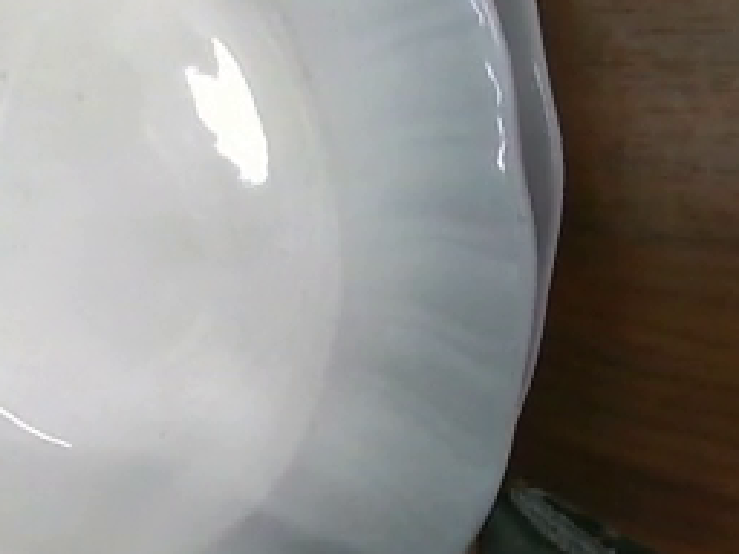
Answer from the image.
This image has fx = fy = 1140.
[request] How far does the surface at (368, 59) lie from the point of view of this shot (centimeters)? Number only.
[reply] 15.4
[request] Depth to the surface at (385, 15), please. (Unit: centimeters) Number only.
[reply] 15.1
[request] Based on this photo, what's the distance between the surface at (596, 529) and the surface at (368, 59) (centimeters)? Number only.
[reply] 6.7
[request] i need the depth for the surface at (56, 171)
(Unit: centimeters) Number only.
[reply] 20.8
[request] How far is the surface at (648, 160) from the surface at (460, 90) (centimeters)? Number only.
[reply] 6.5
